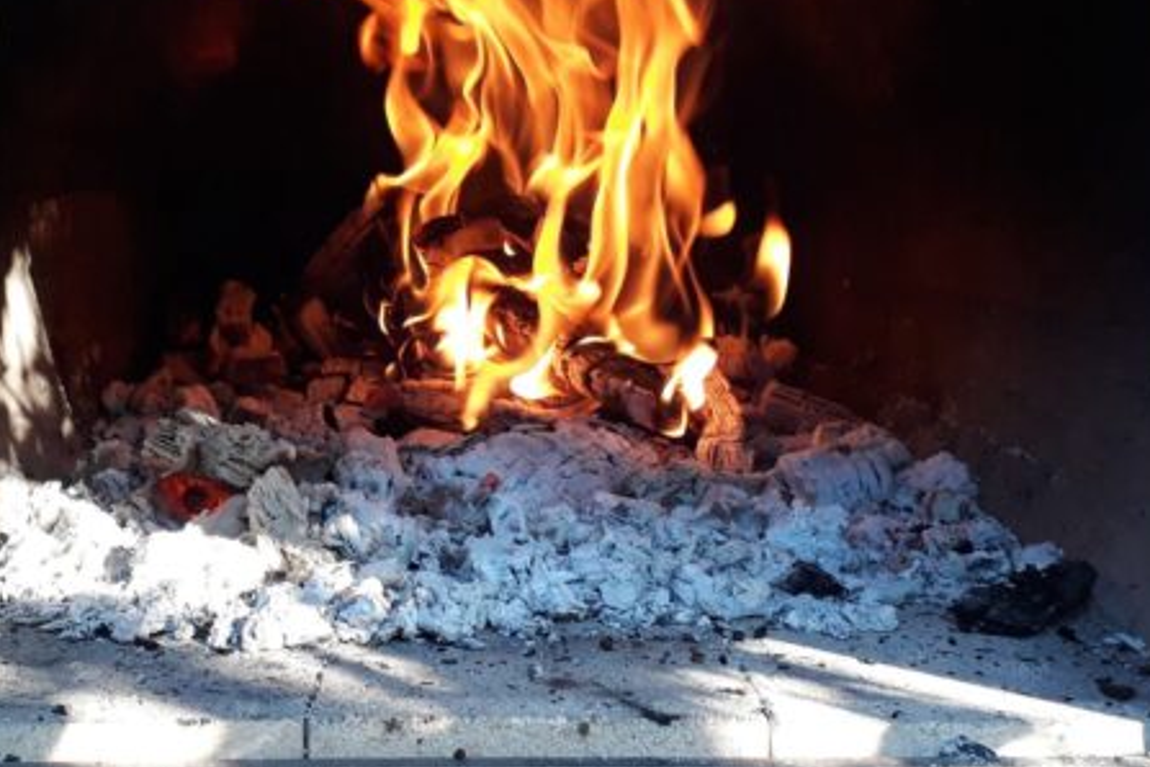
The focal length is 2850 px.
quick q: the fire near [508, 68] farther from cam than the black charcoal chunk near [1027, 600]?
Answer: yes
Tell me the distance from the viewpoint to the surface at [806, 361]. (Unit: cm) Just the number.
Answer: 126.4
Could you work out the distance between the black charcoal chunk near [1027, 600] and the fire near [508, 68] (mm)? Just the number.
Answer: 338
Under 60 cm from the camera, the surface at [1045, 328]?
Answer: no
